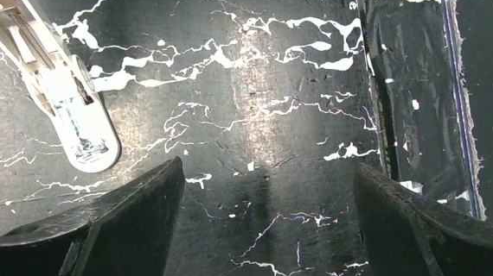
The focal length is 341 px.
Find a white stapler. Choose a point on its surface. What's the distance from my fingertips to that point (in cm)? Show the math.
Where the fingertips would meet: pixel (265, 171), depth ≈ 14.9 cm
White stapler: pixel (52, 84), depth ≈ 18.2 cm
Forward = object depth − fingertip depth = 18.2 − 14.9 = 3.3 cm
Right of the fingertips ≈ -11.6 cm
Down from the fingertips ≈ -4.3 cm
Straight-line distance = √(forward² + right² + down²) = √(3.3² + (-11.6)² + (-4.3)²) = 12.8 cm
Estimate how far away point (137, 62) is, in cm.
21.3
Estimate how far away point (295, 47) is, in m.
0.240
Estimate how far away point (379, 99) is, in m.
0.255
